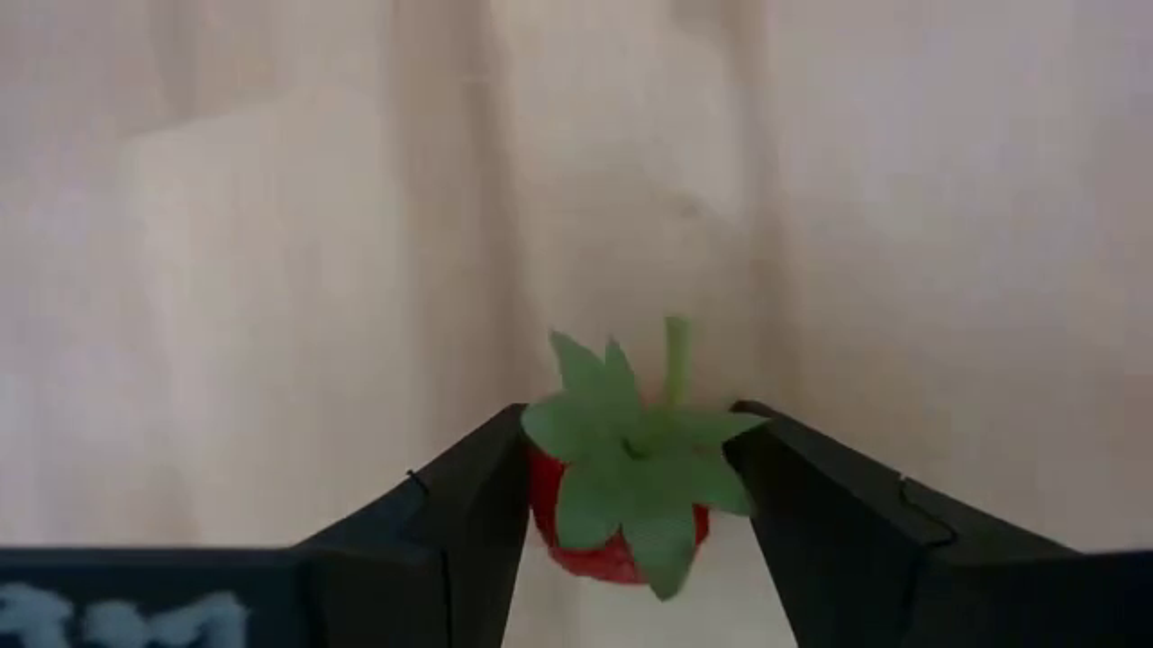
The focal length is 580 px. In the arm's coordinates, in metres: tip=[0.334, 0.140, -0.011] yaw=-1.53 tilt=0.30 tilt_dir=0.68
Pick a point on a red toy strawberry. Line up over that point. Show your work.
Red toy strawberry: at (635, 476)
Where the gripper would land: (634, 425)
Error right in the picture ≈ 0.001 m
Error up in the picture ≈ -0.006 m
Picture right, in the arm's axes = (cos(yaw), sin(yaw)) = (cos(-1.53), sin(-1.53)) = (0.041, -0.999)
Picture up, in the arm's axes = (-sin(yaw), cos(yaw)) = (0.999, 0.041)
Move = error right × picture right + error up × picture up = 0.001 × (0.041, -0.999) + (-0.006) × (0.999, 0.041) = (-0.006, -0.001) m
New position = tip + move = (0.334, 0.140) + (-0.006, -0.001) = (0.328, 0.139) m
Distance to move = √((-0.006)² + (-0.001)²) = 0.006 m
Lined up before moving (within 0.02 m)? 0.006 < 0.02, so yes
